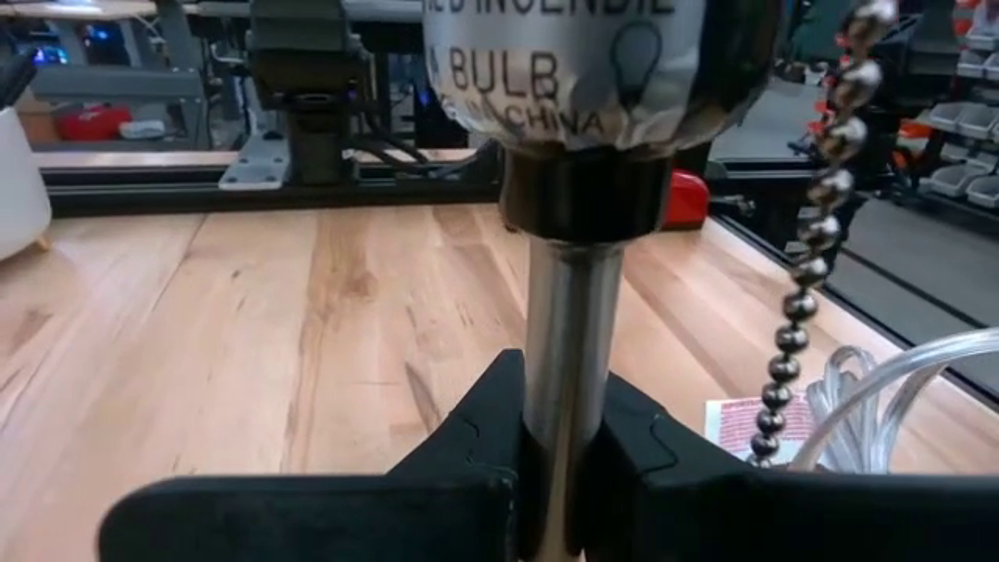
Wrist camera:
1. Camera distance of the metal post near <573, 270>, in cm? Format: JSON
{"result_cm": 6.3}
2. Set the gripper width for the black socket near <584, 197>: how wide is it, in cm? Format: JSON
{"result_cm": 1.1}
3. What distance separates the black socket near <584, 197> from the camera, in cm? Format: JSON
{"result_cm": 5.8}
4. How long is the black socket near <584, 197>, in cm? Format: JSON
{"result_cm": 2.0}
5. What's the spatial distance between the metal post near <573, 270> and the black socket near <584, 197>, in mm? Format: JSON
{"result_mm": 10}
